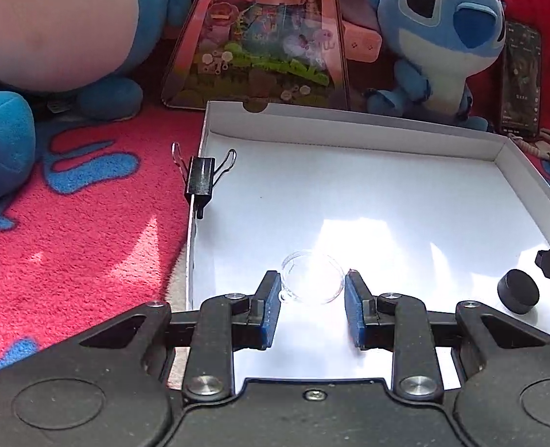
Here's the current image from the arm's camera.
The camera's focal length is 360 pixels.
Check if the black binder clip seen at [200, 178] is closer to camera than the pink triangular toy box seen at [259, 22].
Yes.
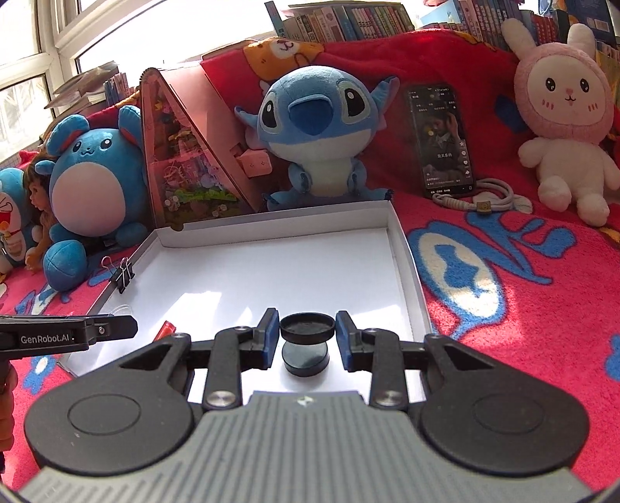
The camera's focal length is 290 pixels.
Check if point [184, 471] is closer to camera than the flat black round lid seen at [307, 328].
Yes.
